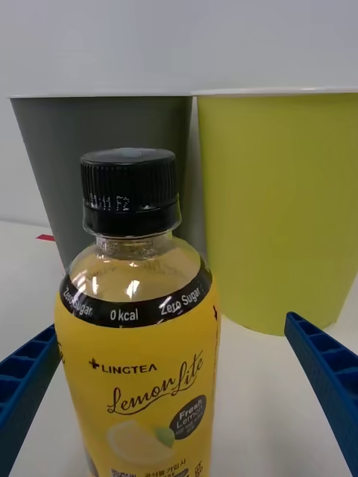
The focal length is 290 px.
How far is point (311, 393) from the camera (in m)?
0.24
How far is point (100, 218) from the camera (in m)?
0.09
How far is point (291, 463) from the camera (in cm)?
19.7
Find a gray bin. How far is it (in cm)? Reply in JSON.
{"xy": [63, 156], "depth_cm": 28.1}
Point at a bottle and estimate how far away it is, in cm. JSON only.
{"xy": [138, 357], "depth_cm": 8.6}
